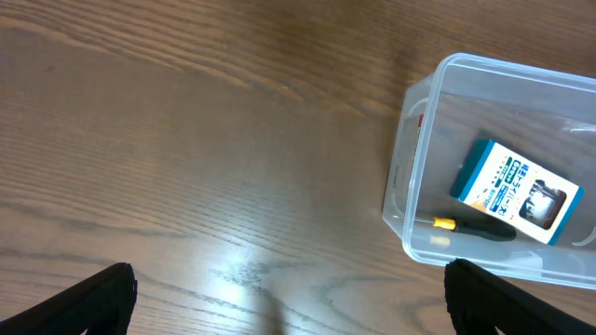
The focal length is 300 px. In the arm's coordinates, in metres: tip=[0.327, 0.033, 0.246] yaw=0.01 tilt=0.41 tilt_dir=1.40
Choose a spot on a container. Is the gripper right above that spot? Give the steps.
Container: pixel (514, 103)
Going straight down, the gripper lands at: (281, 185)
Error right in the picture ≈ 0.279 m
Error up in the picture ≈ 0.100 m
Picture right, in the arm's axes = (cos(yaw), sin(yaw)) = (cos(0.01), sin(0.01)) = (1.000, 0.010)
Picture up, in the arm's axes = (-sin(yaw), cos(yaw)) = (-0.010, 1.000)
Move = error right · picture right + error up · picture up = 0.279 · (1.000, 0.010) + 0.100 · (-0.010, 1.000) = (0.278, 0.103) m
Goal = tip + move = (0.327, 0.033) + (0.278, 0.103) = (0.605, 0.136) m
Length of the move = √(0.278² + 0.103²) = 0.296 m
Lined up (within 0.02 m)? 0.296 ≥ 0.02, so no
